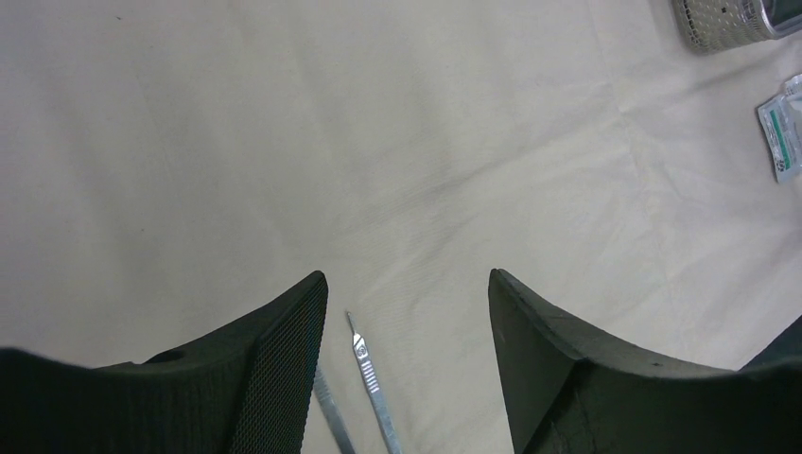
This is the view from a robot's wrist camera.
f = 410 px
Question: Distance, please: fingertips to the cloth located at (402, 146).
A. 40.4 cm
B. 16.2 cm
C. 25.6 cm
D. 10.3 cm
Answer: B. 16.2 cm

